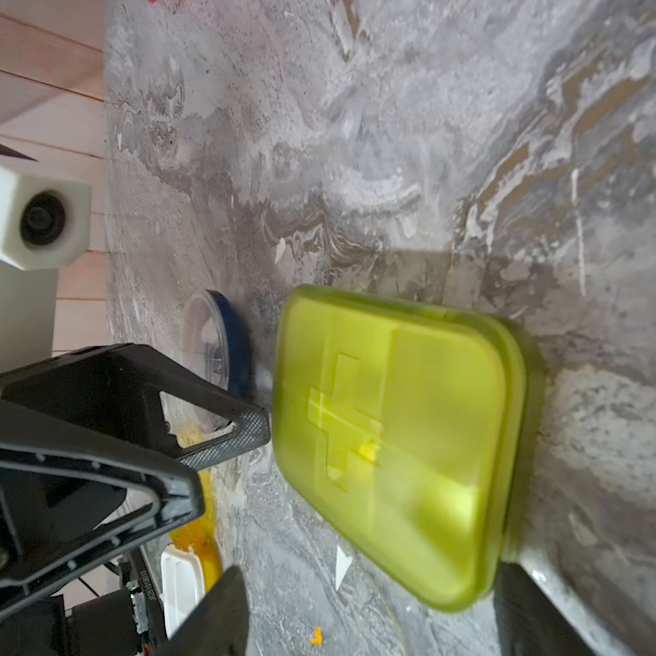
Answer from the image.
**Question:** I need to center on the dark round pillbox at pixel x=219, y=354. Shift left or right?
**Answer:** left

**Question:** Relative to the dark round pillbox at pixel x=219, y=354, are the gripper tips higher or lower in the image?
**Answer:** Lower

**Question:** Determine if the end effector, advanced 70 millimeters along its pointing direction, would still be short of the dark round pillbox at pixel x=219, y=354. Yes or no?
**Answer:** Yes

